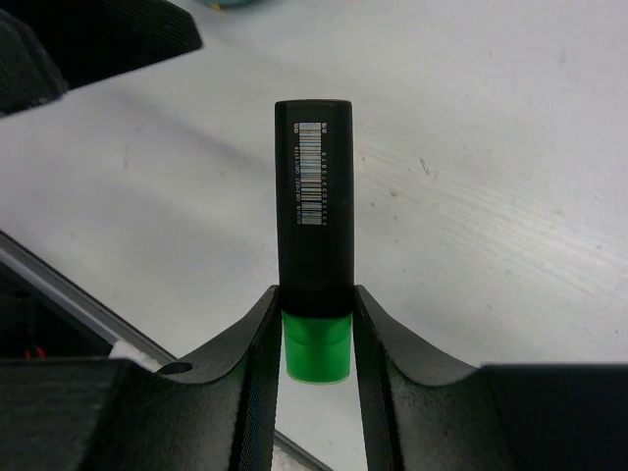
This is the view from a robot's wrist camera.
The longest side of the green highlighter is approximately 0.096 m.
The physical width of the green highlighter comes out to 0.026 m.
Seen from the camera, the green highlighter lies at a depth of 0.122 m.
